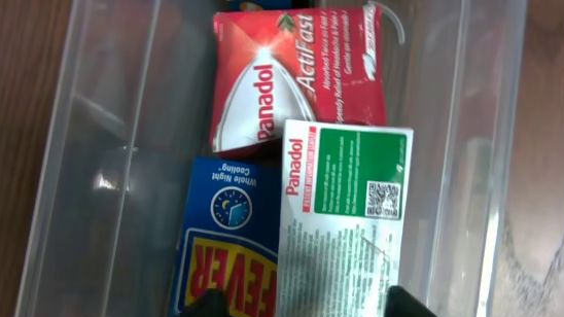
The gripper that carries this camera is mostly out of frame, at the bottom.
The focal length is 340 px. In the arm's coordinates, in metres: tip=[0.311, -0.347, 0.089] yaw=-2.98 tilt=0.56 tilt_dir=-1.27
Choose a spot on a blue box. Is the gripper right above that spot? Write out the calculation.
Blue box: pixel (218, 256)
Spot straight below the gripper: (302, 284)
Gap right in the picture ≈ -0.043 m
Gap up in the picture ≈ 0.006 m
Picture right, in the arm's axes = (cos(yaw), sin(yaw)) = (cos(-2.98), sin(-2.98)) = (-0.987, -0.161)
Picture up, in the arm's axes = (-sin(yaw), cos(yaw)) = (0.161, -0.987)
Move = gap right × picture right + gap up × picture up = -0.043 × (-0.987, -0.161) + 0.006 × (0.161, -0.987) = (0.043, 0.001) m
New position = tip + move = (0.311, -0.347) + (0.043, 0.001) = (0.354, -0.346) m
Distance to move = √(0.043² + 0.001²) = 0.043 m
Lined up (within 0.02 m)? 0.043 ≥ 0.02, so no
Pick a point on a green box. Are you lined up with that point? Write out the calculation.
Green box: pixel (342, 237)
Spot straight below the gripper: (302, 284)
Gap right in the picture ≈ 0.015 m
Gap up in the picture ≈ 0.018 m
Picture right, in the arm's axes = (cos(yaw), sin(yaw)) = (cos(-2.98), sin(-2.98)) = (-0.987, -0.161)
Picture up, in the arm's axes = (-sin(yaw), cos(yaw)) = (0.161, -0.987)
Move = gap right × picture right + gap up × picture up = 0.015 × (-0.987, -0.161) + 0.018 × (0.161, -0.987) = (-0.012, -0.020) m
New position = tip + move = (0.311, -0.347) + (-0.012, -0.020) = (0.299, -0.367) m
Distance to move = √((-0.012)² + (-0.020)²) = 0.023 m
Lined up (within 0.02 m)? 0.023 ≥ 0.02, so no
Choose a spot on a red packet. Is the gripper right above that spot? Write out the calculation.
Red packet: pixel (286, 83)
Spot straight below the gripper: (302, 284)
Gap right in the picture ≈ -0.009 m
Gap up in the picture ≈ 0.086 m
Picture right, in the arm's axes = (cos(yaw), sin(yaw)) = (cos(-2.98), sin(-2.98)) = (-0.987, -0.161)
Picture up, in the arm's axes = (-sin(yaw), cos(yaw)) = (0.161, -0.987)
Move = gap right × picture right + gap up × picture up = -0.009 × (-0.987, -0.161) + 0.086 × (0.161, -0.987) = (0.023, -0.083) m
New position = tip + move = (0.311, -0.347) + (0.023, -0.083) = (0.334, -0.430) m
Distance to move = √(0.023² + (-0.083)²) = 0.086 m
Lined up (within 0.02 m)? 0.086 ≥ 0.02, so no
